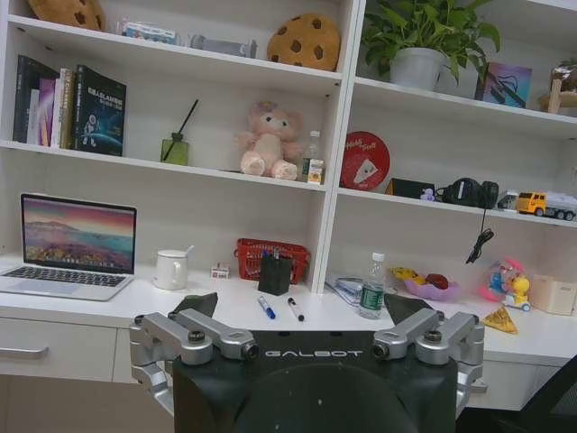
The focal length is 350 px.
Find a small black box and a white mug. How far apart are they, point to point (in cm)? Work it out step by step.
Small black box: at (275, 275), depth ≈ 101.6 cm
White mug: at (169, 269), depth ≈ 92.6 cm
Offset across the image ≈ 27.8 cm
Depth offset = 101.6 − 92.6 = 9.0 cm
Total distance = √(offset across the image² + depth offset²) = √(27.8² + 9.0²) = 29.2 cm
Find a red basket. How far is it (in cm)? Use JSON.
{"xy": [250, 261], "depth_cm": 113.1}
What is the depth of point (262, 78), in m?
1.122
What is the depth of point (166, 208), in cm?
125.1
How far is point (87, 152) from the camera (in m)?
1.033
